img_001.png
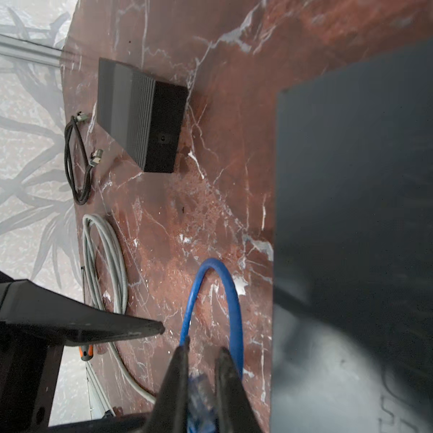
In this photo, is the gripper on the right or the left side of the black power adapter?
Right
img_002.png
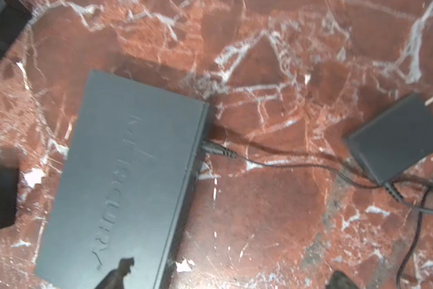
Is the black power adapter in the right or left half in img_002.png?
Right
